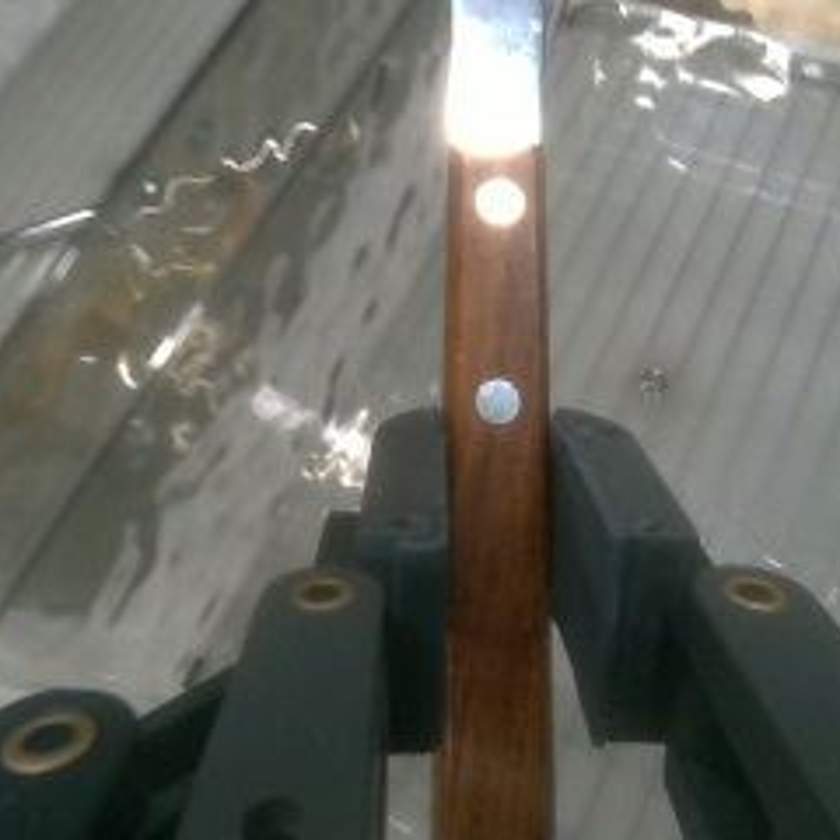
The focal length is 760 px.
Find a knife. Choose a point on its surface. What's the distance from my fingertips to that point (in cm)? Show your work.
Where the fingertips would meet: at (489, 464), depth ≈ 11.2 cm
Knife: at (495, 330), depth ≈ 8.8 cm
Forward = object depth − fingertip depth = 8.8 − 11.2 = -2.4 cm
Right of the fingertips ≈ -0.1 cm
Down from the fingertips ≈ -1.7 cm
Straight-line distance = √(forward² + right² + down²) = √((-2.4)² + (-0.1)² + (-1.7)²) = 2.9 cm
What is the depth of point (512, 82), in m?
0.098
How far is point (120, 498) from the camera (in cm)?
14.0
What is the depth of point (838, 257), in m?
0.210
